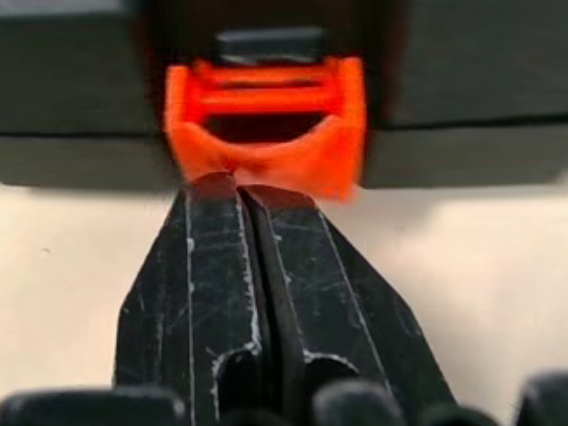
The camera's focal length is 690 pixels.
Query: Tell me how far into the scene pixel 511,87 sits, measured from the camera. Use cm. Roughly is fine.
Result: 10 cm
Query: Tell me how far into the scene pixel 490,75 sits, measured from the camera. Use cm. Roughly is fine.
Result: 10 cm
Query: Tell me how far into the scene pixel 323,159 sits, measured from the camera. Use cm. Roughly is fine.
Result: 11 cm
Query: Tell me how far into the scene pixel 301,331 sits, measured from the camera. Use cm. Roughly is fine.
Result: 7 cm
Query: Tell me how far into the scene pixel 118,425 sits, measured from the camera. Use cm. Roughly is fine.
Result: 6 cm
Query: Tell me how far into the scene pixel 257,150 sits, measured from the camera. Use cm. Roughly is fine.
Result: 11 cm
